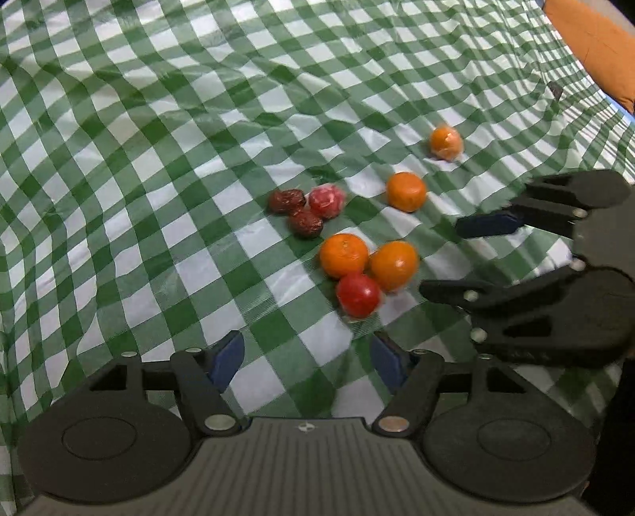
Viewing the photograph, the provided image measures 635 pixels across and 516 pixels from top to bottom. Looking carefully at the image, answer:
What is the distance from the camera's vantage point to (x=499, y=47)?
14.33 inches

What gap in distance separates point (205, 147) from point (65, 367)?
0.908 feet

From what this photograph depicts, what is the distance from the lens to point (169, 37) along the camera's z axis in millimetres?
267

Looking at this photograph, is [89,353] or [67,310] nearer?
[89,353]

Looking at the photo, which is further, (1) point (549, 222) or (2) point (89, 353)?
(2) point (89, 353)

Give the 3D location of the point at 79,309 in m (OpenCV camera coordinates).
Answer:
(-0.227, 0.044, 0.225)

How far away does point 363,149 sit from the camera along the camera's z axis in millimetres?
299

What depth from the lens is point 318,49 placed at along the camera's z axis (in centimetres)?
33.7

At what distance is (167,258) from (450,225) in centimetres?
25.5

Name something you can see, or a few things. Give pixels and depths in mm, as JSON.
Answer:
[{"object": "smooth red tomato", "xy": [358, 296], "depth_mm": 199}]

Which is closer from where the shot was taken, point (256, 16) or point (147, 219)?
point (147, 219)

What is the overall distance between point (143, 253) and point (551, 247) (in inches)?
15.65

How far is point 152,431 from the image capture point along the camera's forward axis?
5.1 centimetres

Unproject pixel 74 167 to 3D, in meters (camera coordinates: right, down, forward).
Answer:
(-0.287, -0.119, 0.262)

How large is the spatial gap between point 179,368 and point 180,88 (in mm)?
322

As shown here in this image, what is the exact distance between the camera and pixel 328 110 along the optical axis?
12.48 inches

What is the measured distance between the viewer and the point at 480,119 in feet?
1.035

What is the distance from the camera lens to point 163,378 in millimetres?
82
